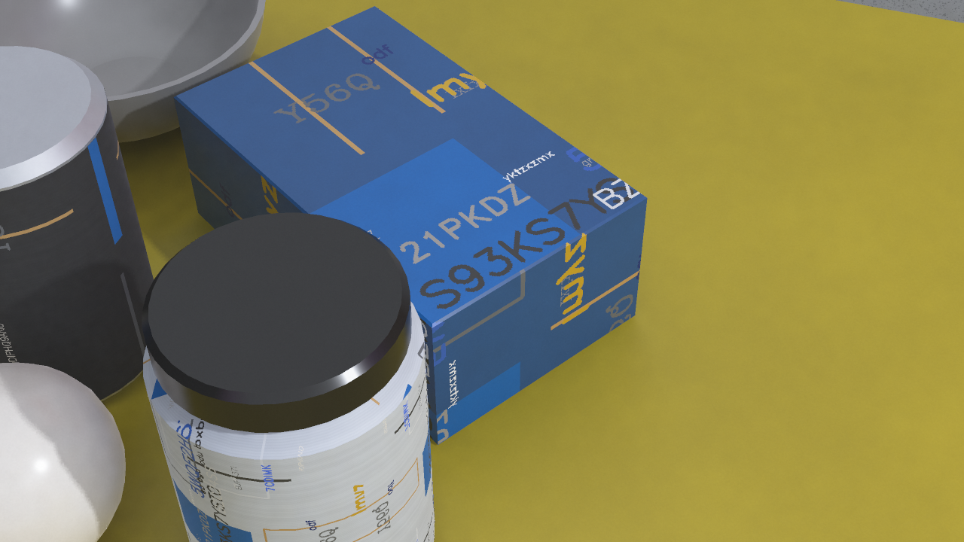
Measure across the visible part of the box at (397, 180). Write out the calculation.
Actual span ≈ 16.8 cm
Edges: (266, 54), (576, 353)
Span in the image = √((576 − 266)² + (353 − 54)²) = 431 px
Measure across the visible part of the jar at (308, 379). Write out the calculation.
Actual span ≈ 7.4 cm
Edges: (146, 389), (426, 373)
Span in the image = √((426 − 146)² + (389 − 373)²) = 280 px
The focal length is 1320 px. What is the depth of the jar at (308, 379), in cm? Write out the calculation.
Distance from the camera = focal length × actual span / span in the image = 1320 × 7.4 / 280 = 34.9 cm
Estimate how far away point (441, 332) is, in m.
0.418
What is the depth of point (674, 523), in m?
0.431
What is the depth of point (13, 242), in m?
0.405
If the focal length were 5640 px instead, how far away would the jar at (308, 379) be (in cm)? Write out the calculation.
Distance from the camera = focal length × actual span / span in the image = 5640 × 7.4 / 280 = 149.1 cm
